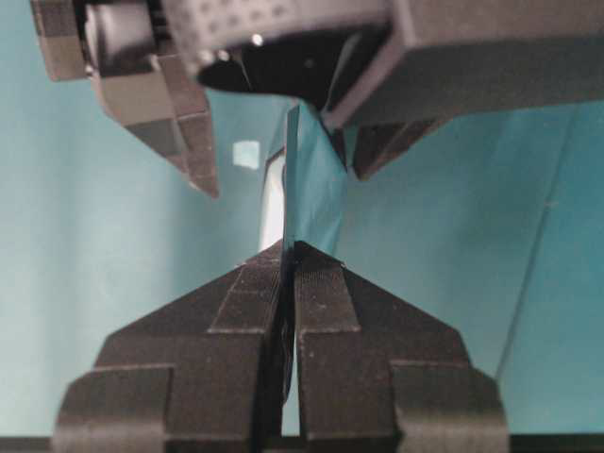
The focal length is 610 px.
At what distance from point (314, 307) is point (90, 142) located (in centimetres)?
23.1

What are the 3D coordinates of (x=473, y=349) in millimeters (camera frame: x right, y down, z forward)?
(105, 68, 366)

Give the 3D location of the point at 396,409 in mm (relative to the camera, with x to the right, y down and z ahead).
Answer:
(12, 22, 77)

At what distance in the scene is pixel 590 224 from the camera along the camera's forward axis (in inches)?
12.94

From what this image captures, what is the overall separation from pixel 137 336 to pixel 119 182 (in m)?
0.235

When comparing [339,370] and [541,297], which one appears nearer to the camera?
[339,370]

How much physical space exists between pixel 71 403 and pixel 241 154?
23.5 centimetres

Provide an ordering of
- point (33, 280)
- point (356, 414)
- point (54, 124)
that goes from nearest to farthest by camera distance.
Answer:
1. point (356, 414)
2. point (54, 124)
3. point (33, 280)

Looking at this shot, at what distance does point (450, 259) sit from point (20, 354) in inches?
10.00

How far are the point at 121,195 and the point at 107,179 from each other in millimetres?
11

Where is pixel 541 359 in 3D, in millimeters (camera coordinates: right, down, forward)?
(147, 75, 371)

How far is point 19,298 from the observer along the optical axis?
34.1cm

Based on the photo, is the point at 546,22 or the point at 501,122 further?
the point at 501,122

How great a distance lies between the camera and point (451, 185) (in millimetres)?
315

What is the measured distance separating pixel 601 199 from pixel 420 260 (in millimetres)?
99

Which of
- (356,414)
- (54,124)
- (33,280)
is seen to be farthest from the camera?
(33,280)

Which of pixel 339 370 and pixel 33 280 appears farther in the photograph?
pixel 33 280

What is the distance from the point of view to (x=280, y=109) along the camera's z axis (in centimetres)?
29.5

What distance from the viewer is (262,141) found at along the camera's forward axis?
303 mm

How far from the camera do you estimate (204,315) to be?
99 millimetres

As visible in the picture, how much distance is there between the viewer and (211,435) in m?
0.078

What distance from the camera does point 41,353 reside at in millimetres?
359

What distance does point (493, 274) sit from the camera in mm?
341
